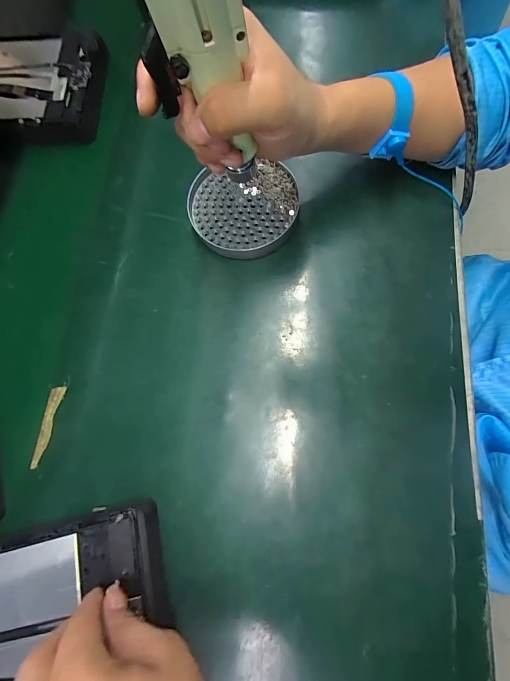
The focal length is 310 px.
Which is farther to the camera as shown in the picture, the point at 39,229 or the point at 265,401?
the point at 39,229

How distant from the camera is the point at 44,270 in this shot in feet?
1.125

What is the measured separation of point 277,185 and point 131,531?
333mm

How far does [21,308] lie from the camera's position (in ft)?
1.114

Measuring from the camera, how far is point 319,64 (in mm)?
366

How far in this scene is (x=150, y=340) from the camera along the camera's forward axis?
0.309m

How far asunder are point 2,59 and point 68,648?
0.577 metres

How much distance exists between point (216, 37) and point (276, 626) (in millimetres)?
384

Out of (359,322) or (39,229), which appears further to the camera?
(39,229)

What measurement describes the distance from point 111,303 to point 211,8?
25.4 centimetres

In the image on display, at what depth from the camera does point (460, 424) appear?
0.261 meters

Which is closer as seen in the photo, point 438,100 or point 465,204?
point 438,100

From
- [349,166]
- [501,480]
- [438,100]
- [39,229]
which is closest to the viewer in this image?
[438,100]

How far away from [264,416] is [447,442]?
0.523ft

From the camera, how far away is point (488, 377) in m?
0.315

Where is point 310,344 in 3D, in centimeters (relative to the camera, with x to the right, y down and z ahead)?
(5.4, 0.2, 29.5)

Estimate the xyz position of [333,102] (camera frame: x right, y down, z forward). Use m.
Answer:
(0.058, -0.175, 0.209)

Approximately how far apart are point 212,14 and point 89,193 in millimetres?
278

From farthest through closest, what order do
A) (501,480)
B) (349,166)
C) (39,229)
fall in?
(39,229) → (349,166) → (501,480)

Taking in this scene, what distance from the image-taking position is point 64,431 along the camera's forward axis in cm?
30.6

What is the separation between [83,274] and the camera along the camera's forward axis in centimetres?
33.4

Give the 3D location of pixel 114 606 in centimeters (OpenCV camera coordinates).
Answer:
(-9.0, 17.2, 22.8)

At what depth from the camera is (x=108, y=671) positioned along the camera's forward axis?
17.2 cm
